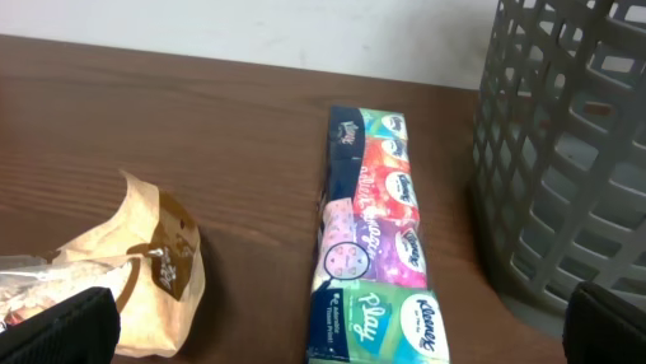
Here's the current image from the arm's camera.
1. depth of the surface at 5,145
0.394 m
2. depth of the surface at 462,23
0.559 m
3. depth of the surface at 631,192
0.193 m
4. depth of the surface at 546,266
0.248 m
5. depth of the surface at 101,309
0.089 m
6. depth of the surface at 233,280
0.298 m
